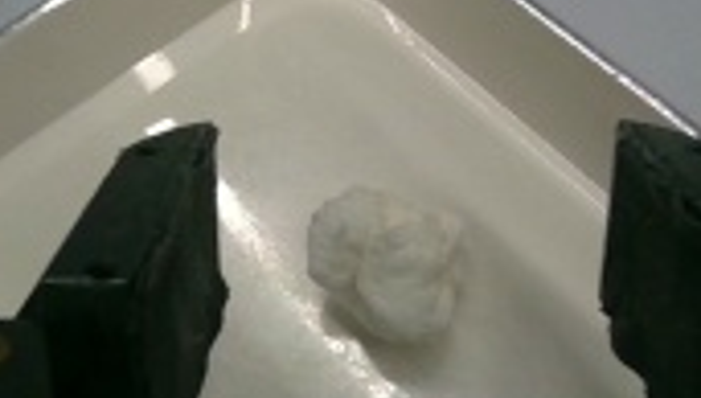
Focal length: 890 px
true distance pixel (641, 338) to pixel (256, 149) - 74 mm.
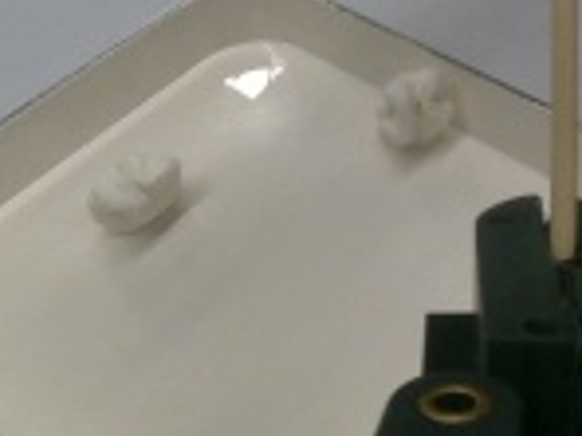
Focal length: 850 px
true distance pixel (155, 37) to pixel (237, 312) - 96 mm.
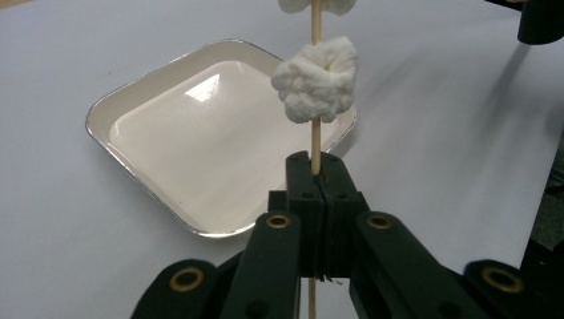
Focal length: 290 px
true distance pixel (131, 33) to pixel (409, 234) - 324 mm.
